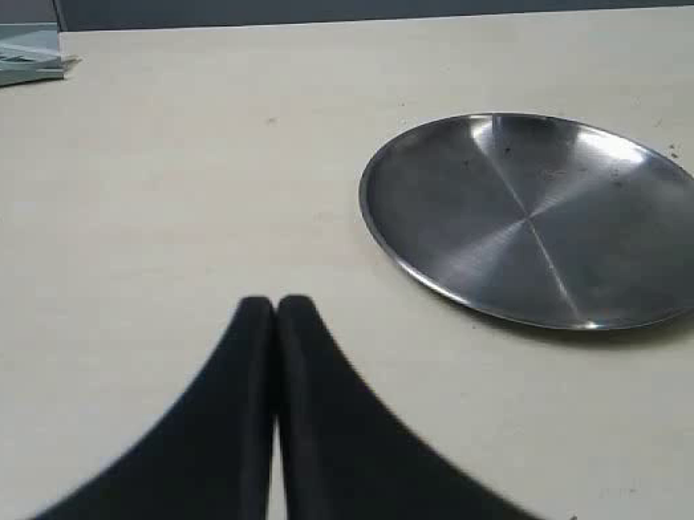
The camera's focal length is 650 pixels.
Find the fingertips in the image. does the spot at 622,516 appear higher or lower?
Lower
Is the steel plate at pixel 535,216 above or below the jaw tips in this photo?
Above
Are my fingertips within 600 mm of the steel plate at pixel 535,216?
Yes
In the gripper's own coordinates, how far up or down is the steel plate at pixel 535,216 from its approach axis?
Down: 93 mm
